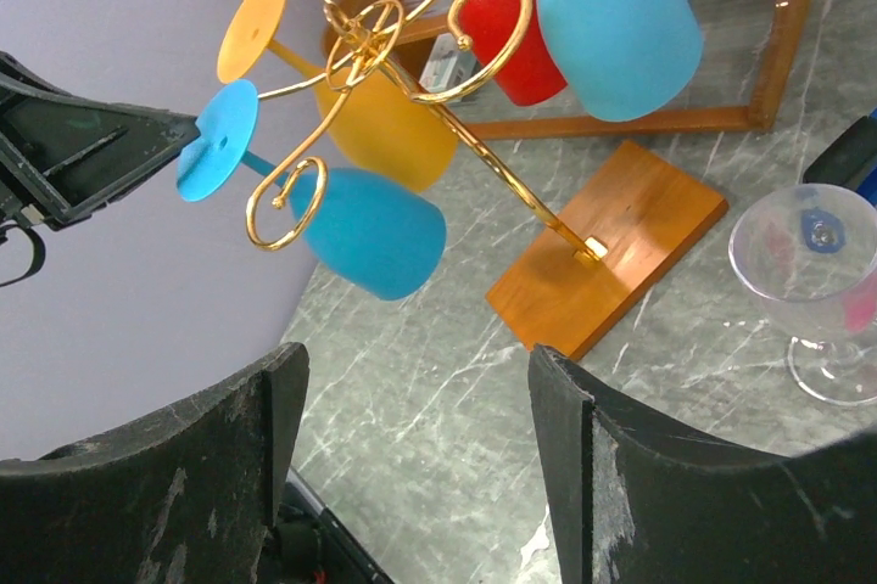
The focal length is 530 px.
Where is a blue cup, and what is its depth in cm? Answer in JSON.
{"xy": [624, 43], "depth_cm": 28.6}
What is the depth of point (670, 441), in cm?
7.7
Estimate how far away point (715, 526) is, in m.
0.05
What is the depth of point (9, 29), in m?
0.53
